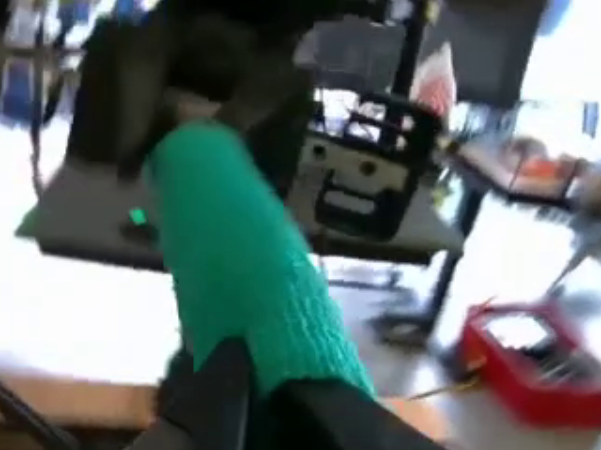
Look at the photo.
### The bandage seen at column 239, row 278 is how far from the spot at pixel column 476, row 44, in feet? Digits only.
11.4

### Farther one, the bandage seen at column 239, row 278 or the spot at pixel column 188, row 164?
spot at pixel column 188, row 164

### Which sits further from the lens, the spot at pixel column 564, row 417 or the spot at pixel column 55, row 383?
spot at pixel column 564, row 417

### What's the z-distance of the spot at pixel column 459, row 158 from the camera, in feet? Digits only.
8.5

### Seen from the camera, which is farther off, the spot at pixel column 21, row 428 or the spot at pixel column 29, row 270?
spot at pixel column 29, row 270

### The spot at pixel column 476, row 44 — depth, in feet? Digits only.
10.9

